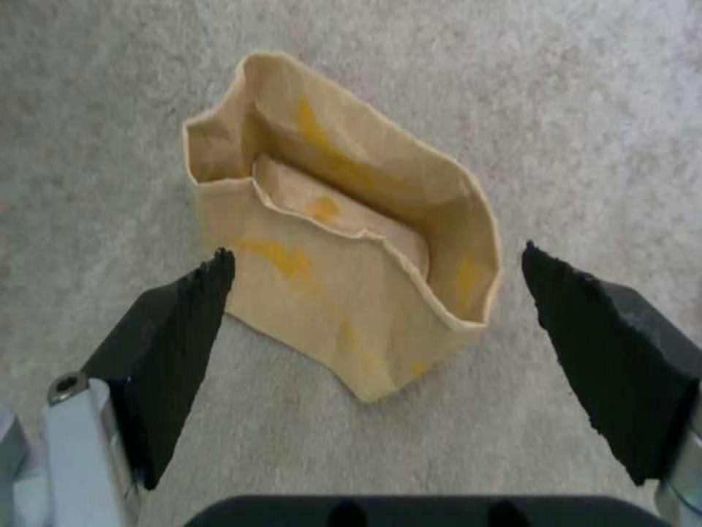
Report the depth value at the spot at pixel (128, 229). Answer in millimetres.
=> 245
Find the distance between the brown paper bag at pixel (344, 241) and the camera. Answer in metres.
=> 0.207
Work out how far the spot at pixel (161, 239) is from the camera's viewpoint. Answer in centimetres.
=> 24.5
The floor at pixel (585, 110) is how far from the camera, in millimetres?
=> 293
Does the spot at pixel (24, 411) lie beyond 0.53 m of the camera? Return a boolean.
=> False
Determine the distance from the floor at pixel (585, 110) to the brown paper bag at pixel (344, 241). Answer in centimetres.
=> 23.2
